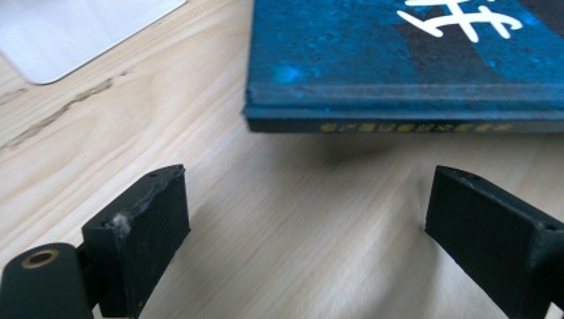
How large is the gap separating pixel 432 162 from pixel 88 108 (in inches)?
5.70

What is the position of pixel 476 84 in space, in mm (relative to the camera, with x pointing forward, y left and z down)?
(66, -46, -17)

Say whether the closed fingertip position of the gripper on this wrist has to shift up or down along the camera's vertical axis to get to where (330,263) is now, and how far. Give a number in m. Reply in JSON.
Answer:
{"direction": "down", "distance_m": 0.028}

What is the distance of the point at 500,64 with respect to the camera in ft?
0.23

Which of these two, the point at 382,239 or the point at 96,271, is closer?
the point at 96,271

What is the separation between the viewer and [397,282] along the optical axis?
92 mm

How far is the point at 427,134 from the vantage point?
11.8cm

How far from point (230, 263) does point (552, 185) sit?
12.1cm

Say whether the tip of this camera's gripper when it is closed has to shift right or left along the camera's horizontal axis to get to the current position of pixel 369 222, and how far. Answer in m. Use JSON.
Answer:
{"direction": "right", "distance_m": 0.020}

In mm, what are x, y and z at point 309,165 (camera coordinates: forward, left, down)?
(111, -11, 3)

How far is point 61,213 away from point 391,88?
0.12 meters

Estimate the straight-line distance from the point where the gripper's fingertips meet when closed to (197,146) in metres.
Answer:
0.04

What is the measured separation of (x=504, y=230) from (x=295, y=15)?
73 mm

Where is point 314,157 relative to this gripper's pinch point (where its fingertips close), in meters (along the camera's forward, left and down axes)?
(0.000, -0.003, -0.007)

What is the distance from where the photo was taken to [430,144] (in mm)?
116

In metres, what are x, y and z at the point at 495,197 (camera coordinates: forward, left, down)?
(0.066, -0.050, 0.009)

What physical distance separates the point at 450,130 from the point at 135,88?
0.406 ft

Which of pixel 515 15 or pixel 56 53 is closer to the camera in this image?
pixel 515 15

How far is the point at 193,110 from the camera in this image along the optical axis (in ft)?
0.40

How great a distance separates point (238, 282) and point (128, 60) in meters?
0.11

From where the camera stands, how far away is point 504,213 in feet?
0.21

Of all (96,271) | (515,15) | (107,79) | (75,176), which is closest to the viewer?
(96,271)

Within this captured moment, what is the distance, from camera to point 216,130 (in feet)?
0.39

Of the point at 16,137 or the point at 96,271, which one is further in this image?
the point at 16,137

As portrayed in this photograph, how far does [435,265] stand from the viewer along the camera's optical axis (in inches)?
3.73

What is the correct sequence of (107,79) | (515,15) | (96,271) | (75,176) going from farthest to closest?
(107,79), (75,176), (515,15), (96,271)

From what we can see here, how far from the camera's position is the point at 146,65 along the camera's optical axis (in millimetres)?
134
